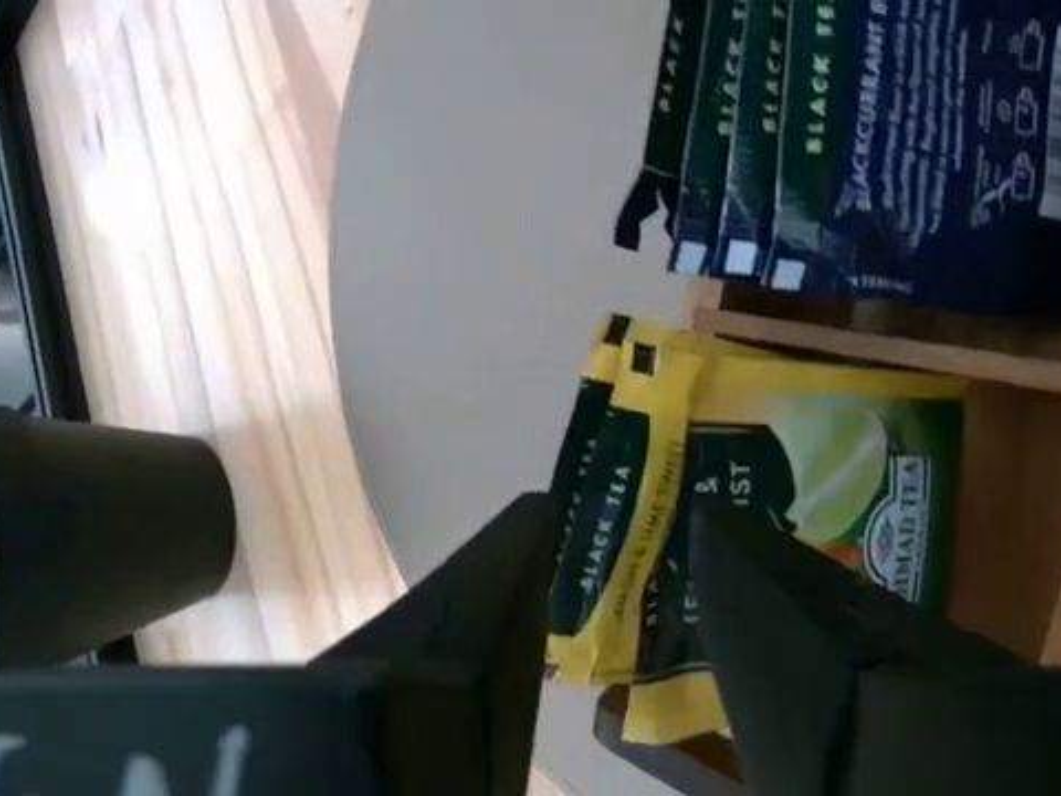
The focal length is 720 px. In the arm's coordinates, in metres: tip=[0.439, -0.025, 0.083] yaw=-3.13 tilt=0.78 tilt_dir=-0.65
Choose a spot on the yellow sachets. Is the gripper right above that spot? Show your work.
Yellow sachets: pixel (748, 461)
Where the gripper would land: (656, 525)
Offset right in the picture ≈ 0.011 m
Offset up in the picture ≈ 0.011 m
Picture right, in the arm's axes = (cos(yaw), sin(yaw)) = (cos(-3.13), sin(-3.13)) = (-1.000, -0.012)
Picture up, in the arm's axes = (-sin(yaw), cos(yaw)) = (0.012, -1.000)
Move = offset right × picture right + offset up × picture up = 0.011 × (-1.000, -0.012) + 0.011 × (0.012, -1.000) = (-0.011, -0.011) m
Goal = tip + move = (0.439, -0.025) + (-0.011, -0.011) = (0.428, -0.036) m
Distance to move = √((-0.011)² + (-0.011)²) = 0.016 m
Lined up (within 0.02 m)? 0.016 < 0.02, so yes
